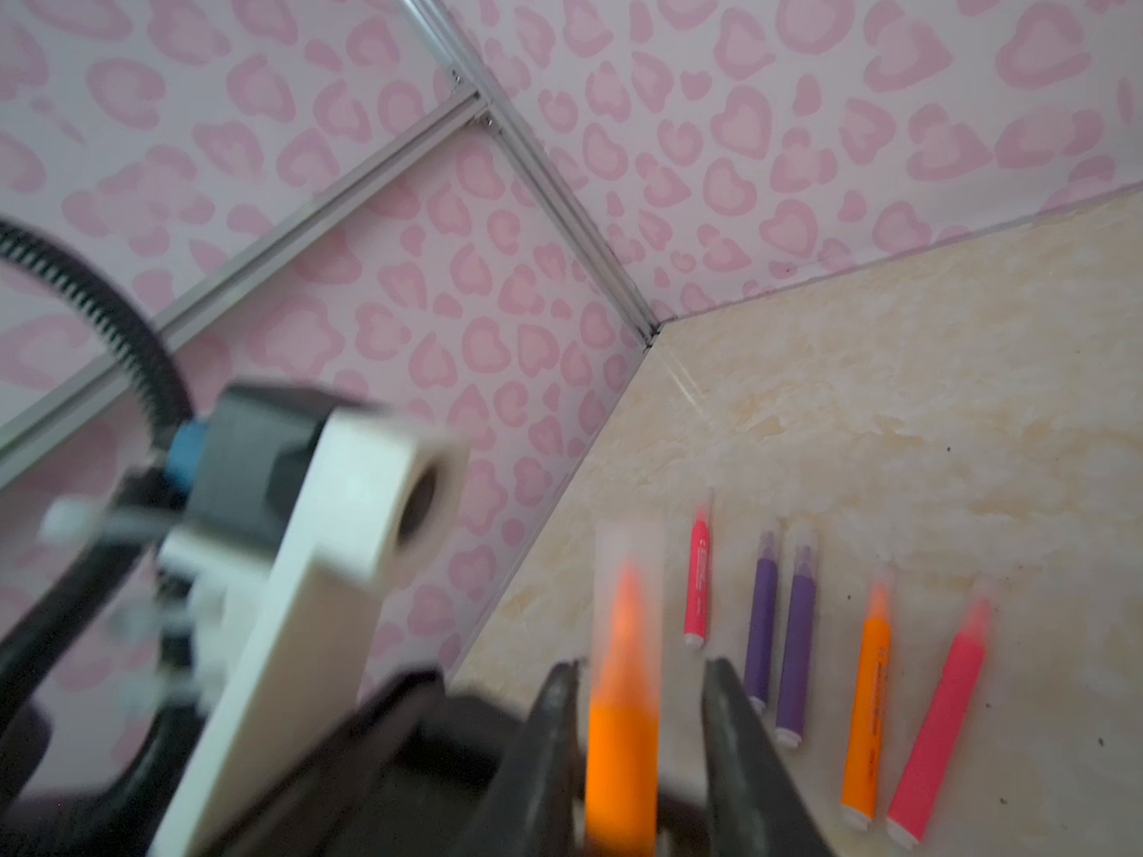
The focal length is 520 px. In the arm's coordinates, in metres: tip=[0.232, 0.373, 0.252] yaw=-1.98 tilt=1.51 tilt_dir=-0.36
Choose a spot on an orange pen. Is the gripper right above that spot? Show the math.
Orange pen: pixel (869, 710)
Where the gripper would land: (629, 692)
Offset right in the picture ~ -0.008 m (measured in the arm's xy plane; from this camera angle, the point appears right of the landing spot)
Offset up in the picture ~ 0.102 m (measured in the arm's xy plane; from this camera angle, the point appears below the landing spot)
Picture right, in the arm's axes = (cos(yaw), sin(yaw)) = (cos(-1.98), sin(-1.98)) = (-0.398, -0.917)
Picture up, in the arm's axes = (-sin(yaw), cos(yaw)) = (0.917, -0.398)
Move = offset right * picture right + offset up * picture up = -0.008 * (-0.398, -0.917) + 0.102 * (0.917, -0.398) = (0.097, -0.033) m
Target = tip + move = (0.232, 0.373) + (0.097, -0.033) = (0.329, 0.340) m
Length of the move = sqrt(0.097**2 + (-0.033)**2) = 0.102 m
Lined up (within 0.02 m)? 0.102 >= 0.02, so no
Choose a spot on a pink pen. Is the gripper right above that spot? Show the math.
Pink pen: pixel (698, 584)
Where the gripper would land: (629, 692)
Offset right in the picture ~ -0.098 m (measured in the arm's xy plane; from this camera angle, the point appears right of the landing spot)
Offset up in the picture ~ 0.223 m
Picture right, in the arm's axes = (cos(yaw), sin(yaw)) = (cos(-1.98), sin(-1.98)) = (-0.398, -0.917)
Picture up, in the arm's axes = (-sin(yaw), cos(yaw)) = (0.917, -0.398)
Move = offset right * picture right + offset up * picture up = -0.098 * (-0.398, -0.917) + 0.223 * (0.917, -0.398) = (0.243, 0.001) m
Target = tip + move = (0.232, 0.373) + (0.243, 0.001) = (0.475, 0.374) m
Length of the move = sqrt(0.243**2 + 0.001**2) = 0.243 m
Lined up (within 0.02 m)? 0.243 >= 0.02, so no
